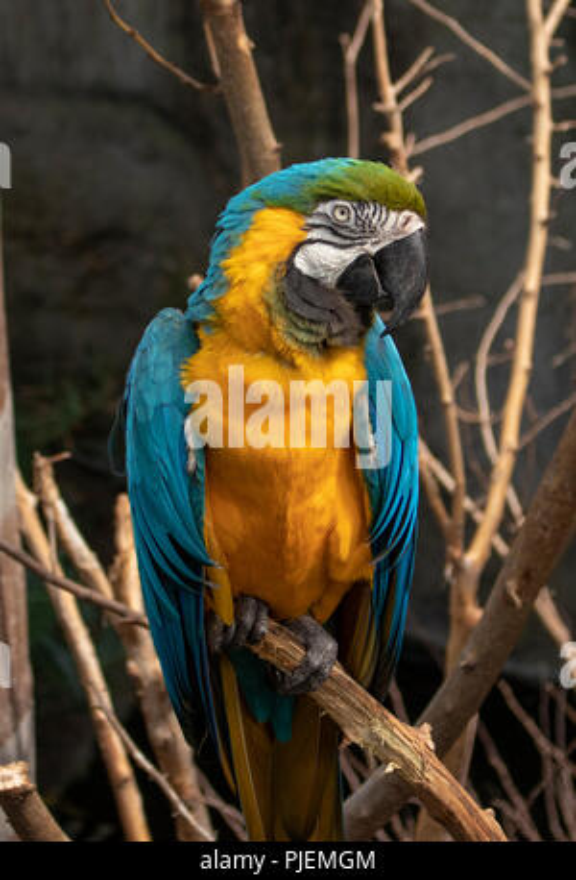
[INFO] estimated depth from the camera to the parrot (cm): 94.1
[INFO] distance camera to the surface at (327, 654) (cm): 97.4
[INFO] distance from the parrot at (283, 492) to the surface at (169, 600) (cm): 10.7
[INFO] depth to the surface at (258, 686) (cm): 103.6
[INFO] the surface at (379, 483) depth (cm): 96.6
